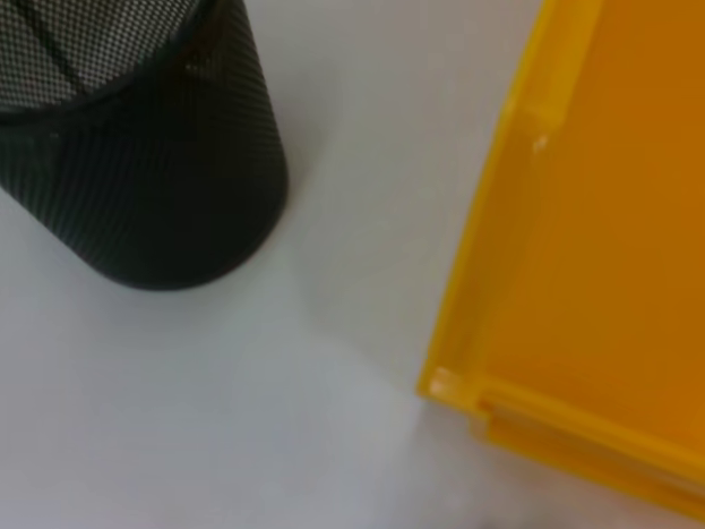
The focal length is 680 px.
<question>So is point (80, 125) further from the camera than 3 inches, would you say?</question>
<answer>yes</answer>
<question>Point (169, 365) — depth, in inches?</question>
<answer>approx. 8.7 inches</answer>
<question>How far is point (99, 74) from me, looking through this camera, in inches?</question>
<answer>approx. 8.7 inches</answer>
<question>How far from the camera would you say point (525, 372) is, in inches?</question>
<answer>approx. 8.4 inches</answer>
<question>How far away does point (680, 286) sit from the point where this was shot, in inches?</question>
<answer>approx. 8.7 inches</answer>
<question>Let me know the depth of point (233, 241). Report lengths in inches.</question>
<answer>approx. 8.4 inches</answer>
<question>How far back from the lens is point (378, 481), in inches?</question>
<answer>approx. 8.1 inches</answer>
